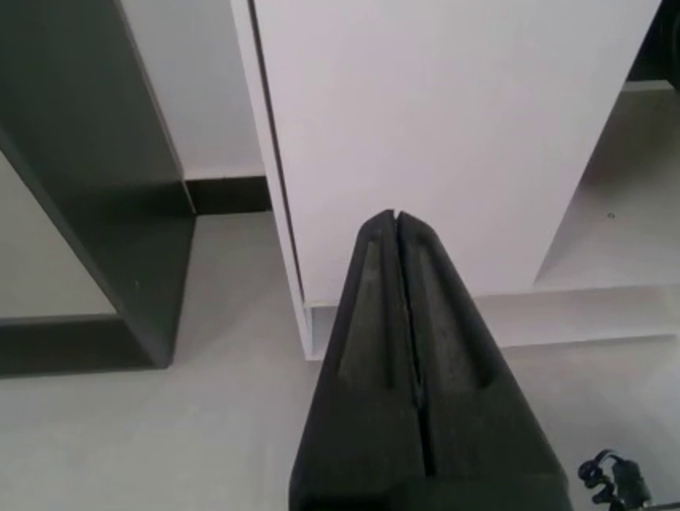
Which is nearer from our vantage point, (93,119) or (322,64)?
(322,64)

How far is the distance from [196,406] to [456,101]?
1.569 ft

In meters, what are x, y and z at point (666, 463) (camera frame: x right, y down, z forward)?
(0.376, 0.239, 0.590)

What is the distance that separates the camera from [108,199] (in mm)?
528

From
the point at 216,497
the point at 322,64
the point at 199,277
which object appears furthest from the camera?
the point at 199,277

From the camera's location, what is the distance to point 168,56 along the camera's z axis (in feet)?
2.054

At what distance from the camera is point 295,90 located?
0.360 meters

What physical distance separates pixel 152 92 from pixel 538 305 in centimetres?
56.5

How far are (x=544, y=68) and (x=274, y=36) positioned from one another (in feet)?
0.610

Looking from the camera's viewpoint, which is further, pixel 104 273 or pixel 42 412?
pixel 42 412

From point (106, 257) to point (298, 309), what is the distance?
7.89 inches

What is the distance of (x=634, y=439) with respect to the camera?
0.607 m

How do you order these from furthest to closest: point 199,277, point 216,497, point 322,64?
point 199,277 > point 216,497 > point 322,64

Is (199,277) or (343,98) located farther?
(199,277)

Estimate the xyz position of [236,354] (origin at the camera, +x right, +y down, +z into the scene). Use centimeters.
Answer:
(-13.5, 12.9, 68.5)

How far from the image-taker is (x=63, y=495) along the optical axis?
1.942 feet

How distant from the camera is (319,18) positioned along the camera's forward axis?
322 millimetres

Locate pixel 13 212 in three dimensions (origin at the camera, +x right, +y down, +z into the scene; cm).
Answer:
(-27.2, -3.6, 44.1)

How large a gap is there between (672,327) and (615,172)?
0.213 m

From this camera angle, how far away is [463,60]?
1.146 feet

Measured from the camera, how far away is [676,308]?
66.5 cm

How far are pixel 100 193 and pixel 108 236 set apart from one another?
4.3 centimetres

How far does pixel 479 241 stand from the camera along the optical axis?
1.633 feet
